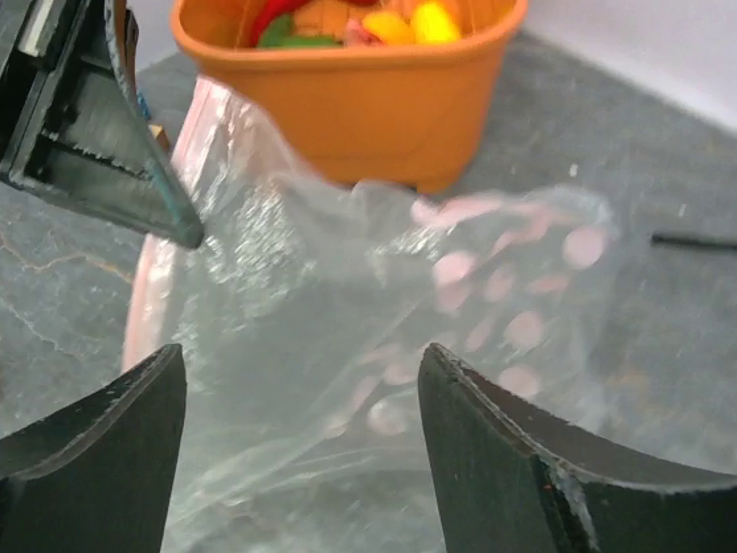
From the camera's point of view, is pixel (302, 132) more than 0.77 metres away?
no

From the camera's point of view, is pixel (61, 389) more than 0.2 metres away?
yes

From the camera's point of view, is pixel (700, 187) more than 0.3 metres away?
yes

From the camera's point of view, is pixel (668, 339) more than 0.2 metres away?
yes

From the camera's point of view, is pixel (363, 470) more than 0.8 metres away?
no

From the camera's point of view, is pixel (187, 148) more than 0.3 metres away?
no

